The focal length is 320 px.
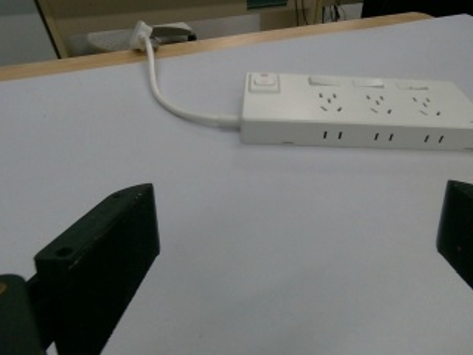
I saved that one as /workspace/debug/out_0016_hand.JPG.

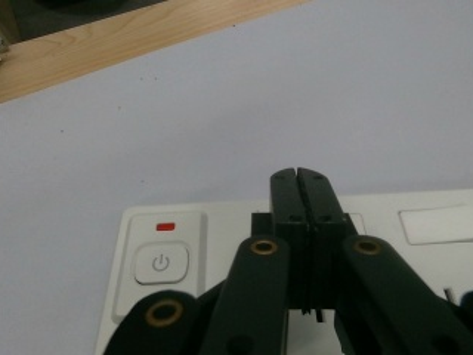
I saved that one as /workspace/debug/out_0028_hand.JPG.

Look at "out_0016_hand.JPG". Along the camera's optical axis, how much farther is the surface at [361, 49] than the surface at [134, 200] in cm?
34.4 centimetres.
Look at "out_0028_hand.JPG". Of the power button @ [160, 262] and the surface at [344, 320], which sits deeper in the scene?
The power button @ [160, 262].
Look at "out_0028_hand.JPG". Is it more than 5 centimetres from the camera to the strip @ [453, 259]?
Yes.
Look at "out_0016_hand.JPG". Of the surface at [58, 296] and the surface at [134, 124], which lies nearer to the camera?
The surface at [58, 296].
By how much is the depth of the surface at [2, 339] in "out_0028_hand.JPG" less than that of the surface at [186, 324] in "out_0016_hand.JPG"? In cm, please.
3.8 centimetres.
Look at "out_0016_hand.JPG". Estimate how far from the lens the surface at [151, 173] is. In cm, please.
25.2 centimetres.
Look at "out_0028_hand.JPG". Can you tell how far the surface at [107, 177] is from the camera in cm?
16.7 centimetres.
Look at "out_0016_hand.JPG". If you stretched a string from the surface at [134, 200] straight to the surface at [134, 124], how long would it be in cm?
22.9 centimetres.
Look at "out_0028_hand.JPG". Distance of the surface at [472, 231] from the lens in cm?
11.1 centimetres.
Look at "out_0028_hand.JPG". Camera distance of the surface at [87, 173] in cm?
16.9 centimetres.
